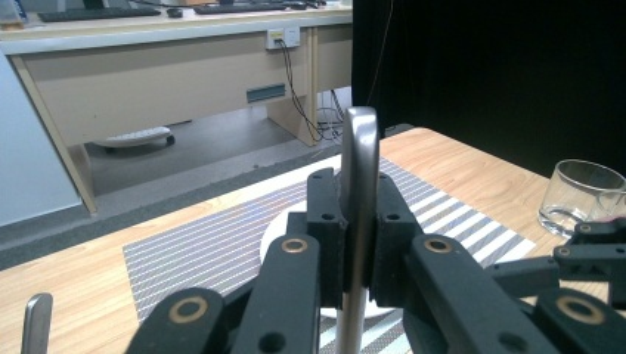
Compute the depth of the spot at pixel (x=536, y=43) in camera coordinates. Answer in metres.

1.10 m

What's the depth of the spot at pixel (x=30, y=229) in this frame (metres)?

1.26 m

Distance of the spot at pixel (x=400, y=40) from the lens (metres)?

1.46 m

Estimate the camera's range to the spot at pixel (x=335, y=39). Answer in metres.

1.67 m

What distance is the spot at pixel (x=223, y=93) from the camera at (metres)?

1.49 m

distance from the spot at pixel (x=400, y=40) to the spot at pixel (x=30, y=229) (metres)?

1.75 m

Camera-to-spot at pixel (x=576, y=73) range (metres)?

1.03 m

